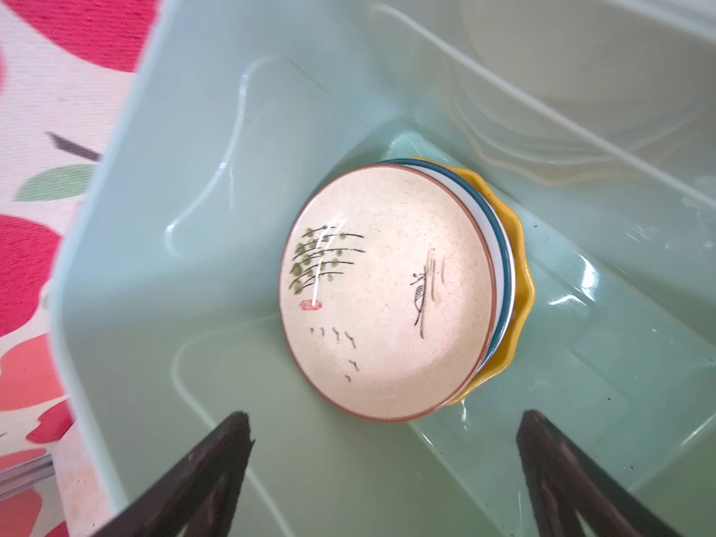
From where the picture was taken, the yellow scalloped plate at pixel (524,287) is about 20.9 cm away.
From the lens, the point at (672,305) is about 17.8 cm away.
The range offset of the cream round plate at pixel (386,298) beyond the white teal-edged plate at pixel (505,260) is 4.5 cm.
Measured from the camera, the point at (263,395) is 22.0 cm away.
